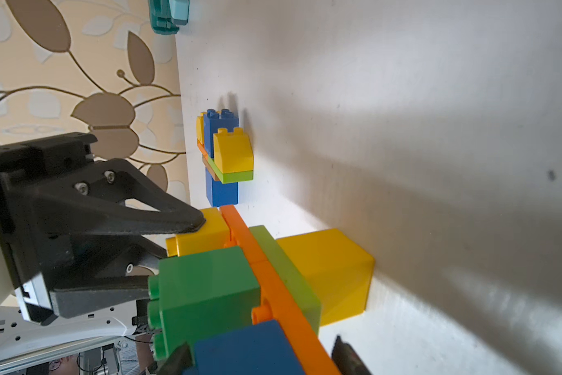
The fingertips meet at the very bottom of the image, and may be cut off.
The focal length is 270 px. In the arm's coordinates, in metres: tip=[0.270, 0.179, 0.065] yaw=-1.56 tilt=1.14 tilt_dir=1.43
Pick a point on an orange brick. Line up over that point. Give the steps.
Orange brick: at (277, 307)
Going straight down, the gripper lands at: (386, 312)
Error right in the picture ≈ -0.002 m
Error up in the picture ≈ 0.018 m
Picture right, in the arm's axes = (cos(yaw), sin(yaw)) = (cos(-1.56), sin(-1.56)) = (0.011, -1.000)
Picture up, in the arm's axes = (-sin(yaw), cos(yaw)) = (1.000, 0.011)
Move = error right · picture right + error up · picture up = -0.002 · (0.011, -1.000) + 0.018 · (1.000, 0.011) = (0.018, 0.002) m
Target = tip + move = (0.270, 0.179) + (0.018, 0.002) = (0.288, 0.181) m
Distance to move = √(0.018² + 0.002²) = 0.018 m
Lined up already (within 0.02 m)? 0.018 < 0.02, so yes
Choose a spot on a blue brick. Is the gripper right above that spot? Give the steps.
Blue brick: at (215, 120)
Going straight down, the gripper lands at: (386, 312)
Error right in the picture ≈ -0.192 m
Error up in the picture ≈ 0.068 m
Picture right, in the arm's axes = (cos(yaw), sin(yaw)) = (cos(-1.56), sin(-1.56)) = (0.011, -1.000)
Picture up, in the arm's axes = (-sin(yaw), cos(yaw)) = (1.000, 0.011)
Move = error right · picture right + error up · picture up = -0.192 · (0.011, -1.000) + 0.068 · (1.000, 0.011) = (0.066, 0.193) m
Target = tip + move = (0.270, 0.179) + (0.066, 0.193) = (0.336, 0.372) m
Distance to move = √(0.066² + 0.193²) = 0.204 m
Lined up (within 0.02 m)? 0.204 ≥ 0.02, so no
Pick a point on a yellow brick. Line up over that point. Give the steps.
Yellow brick: at (334, 264)
Going straight down, the gripper lands at: (386, 312)
Error right in the picture ≈ -0.016 m
Error up in the picture ≈ 0.017 m
Picture right, in the arm's axes = (cos(yaw), sin(yaw)) = (cos(-1.56), sin(-1.56)) = (0.011, -1.000)
Picture up, in the arm's axes = (-sin(yaw), cos(yaw)) = (1.000, 0.011)
Move = error right · picture right + error up · picture up = -0.016 · (0.011, -1.000) + 0.017 · (1.000, 0.011) = (0.017, 0.016) m
Target = tip + move = (0.270, 0.179) + (0.017, 0.016) = (0.287, 0.195) m
Distance to move = √(0.017² + 0.016²) = 0.023 m
Lined up already (within 0.02 m)? 0.023 ≥ 0.02, so no
